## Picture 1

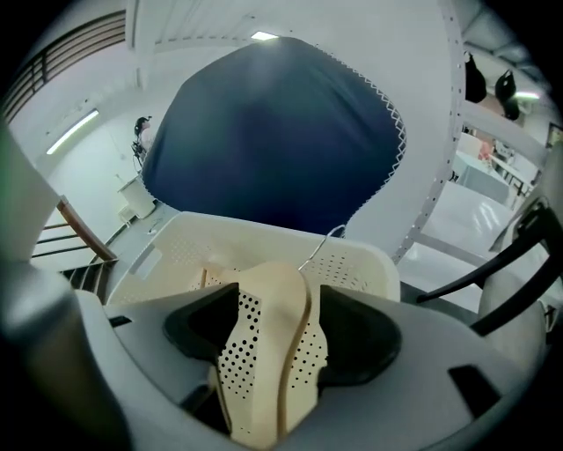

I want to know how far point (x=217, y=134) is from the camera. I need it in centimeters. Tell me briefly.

It's about 18.2 cm away.

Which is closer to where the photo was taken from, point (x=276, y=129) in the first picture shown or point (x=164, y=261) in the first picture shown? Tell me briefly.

Point (x=276, y=129) in the first picture shown is in front.

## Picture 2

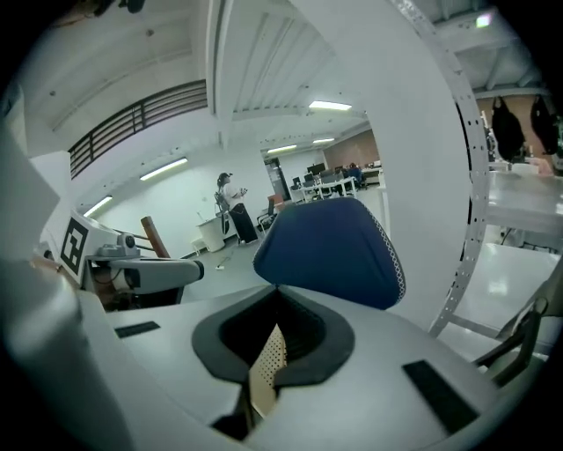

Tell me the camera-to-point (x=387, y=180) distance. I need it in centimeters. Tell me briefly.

Around 30.1 cm.

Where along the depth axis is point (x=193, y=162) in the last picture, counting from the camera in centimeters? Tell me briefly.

That's 303.8 cm.

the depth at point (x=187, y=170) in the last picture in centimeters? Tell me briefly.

Estimated at 301.1 cm.

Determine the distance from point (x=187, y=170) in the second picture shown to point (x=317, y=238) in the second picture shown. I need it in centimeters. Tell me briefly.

It comes to 395.0 cm.

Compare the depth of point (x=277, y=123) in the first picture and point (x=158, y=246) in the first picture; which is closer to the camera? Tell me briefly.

Point (x=277, y=123) in the first picture is closer to the camera.

